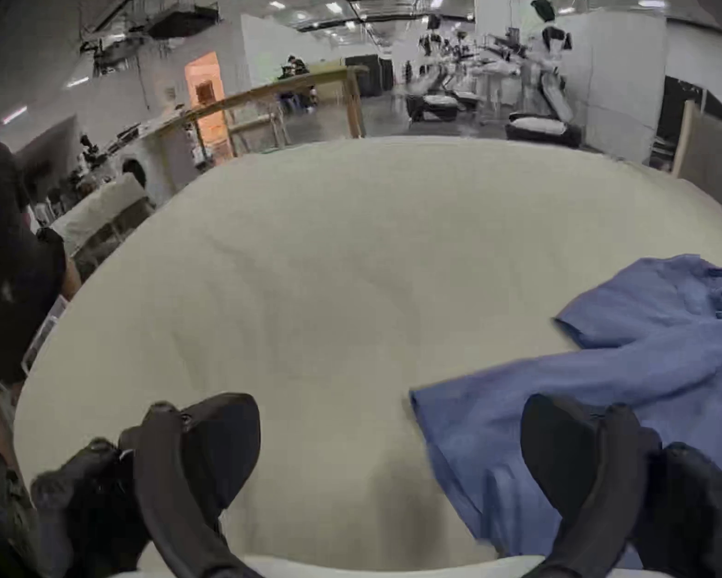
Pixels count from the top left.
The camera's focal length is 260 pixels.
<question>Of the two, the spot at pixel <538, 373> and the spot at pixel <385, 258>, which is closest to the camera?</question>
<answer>The spot at pixel <538, 373>.</answer>
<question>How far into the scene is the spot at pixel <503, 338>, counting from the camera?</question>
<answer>Around 18.2 centimeters.</answer>
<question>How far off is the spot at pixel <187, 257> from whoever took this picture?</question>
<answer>Around 35.0 centimeters.</answer>
